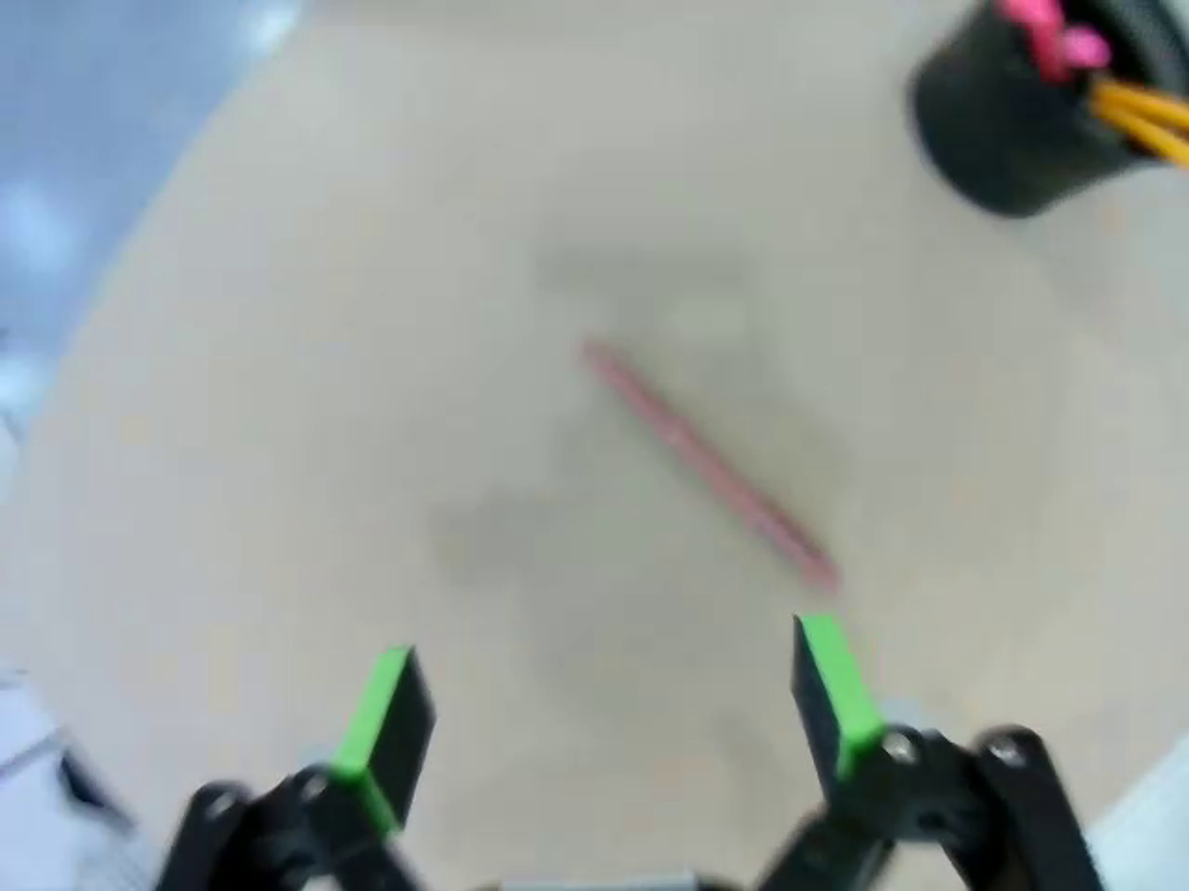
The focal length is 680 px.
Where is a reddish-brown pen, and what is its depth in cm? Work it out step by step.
Location: (762, 515)
Edges: (583, 347), (837, 584)
Size in pixels = √((837 - 583)² + (584 - 347)²) = 347 px
Actual size ≈ 14.2 cm
Depth = focal length · actual size / size in pixels = 680 · 14.2 / 347 = 27.8 cm
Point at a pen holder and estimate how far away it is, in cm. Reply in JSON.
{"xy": [1013, 138], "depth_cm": 17.4}
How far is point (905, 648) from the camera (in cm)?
26.6
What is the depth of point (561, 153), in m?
0.26
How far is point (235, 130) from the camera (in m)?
0.27
